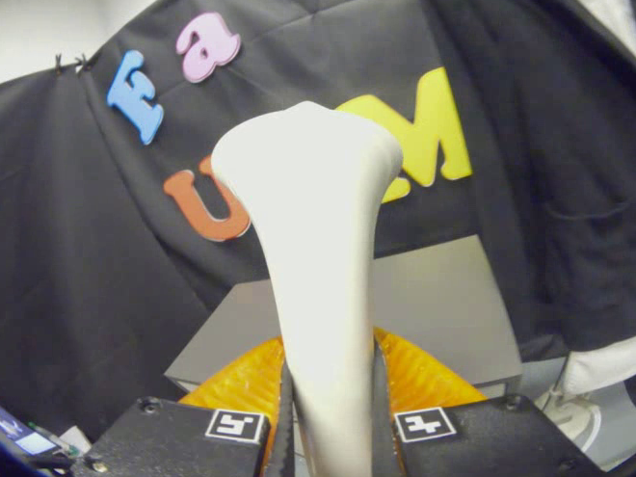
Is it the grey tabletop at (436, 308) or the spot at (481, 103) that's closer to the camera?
The spot at (481, 103)
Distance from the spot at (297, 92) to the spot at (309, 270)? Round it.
73 cm
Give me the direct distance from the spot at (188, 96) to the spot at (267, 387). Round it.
94 cm
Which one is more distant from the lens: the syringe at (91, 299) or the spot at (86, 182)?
I don't see any syringe in this image.
